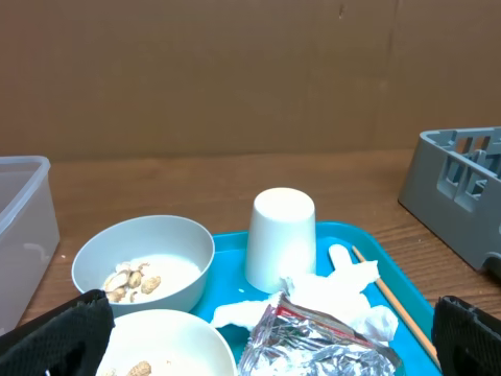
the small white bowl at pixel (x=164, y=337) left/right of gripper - Left
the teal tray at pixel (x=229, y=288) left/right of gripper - Left
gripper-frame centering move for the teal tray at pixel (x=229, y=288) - 4 cm to the left, then 16 cm down
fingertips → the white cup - 21 cm
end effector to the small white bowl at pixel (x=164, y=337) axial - 10 cm
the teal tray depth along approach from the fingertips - 18 cm
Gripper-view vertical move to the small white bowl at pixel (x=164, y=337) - Down
